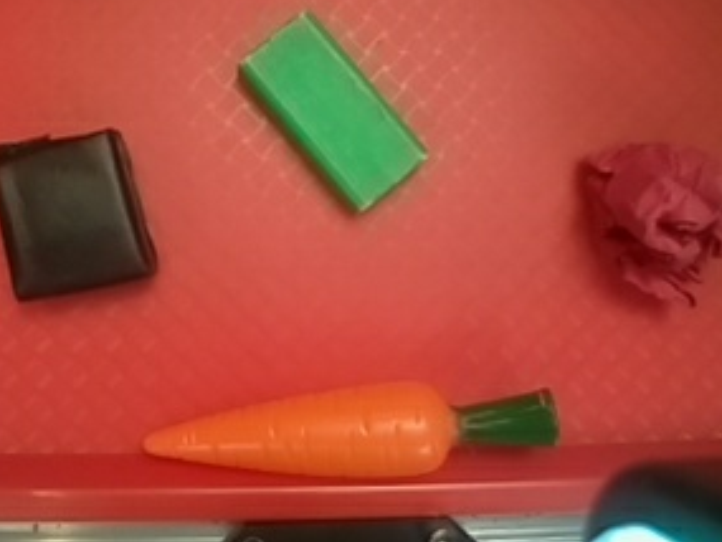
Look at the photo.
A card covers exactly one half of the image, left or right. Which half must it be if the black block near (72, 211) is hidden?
left
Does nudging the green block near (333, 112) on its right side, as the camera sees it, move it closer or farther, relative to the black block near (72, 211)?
closer
